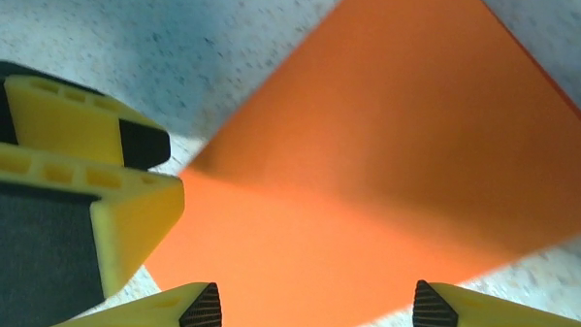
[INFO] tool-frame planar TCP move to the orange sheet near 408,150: right by 2.9 cm; up by 2.3 cm
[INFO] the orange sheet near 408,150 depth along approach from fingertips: 3.9 cm
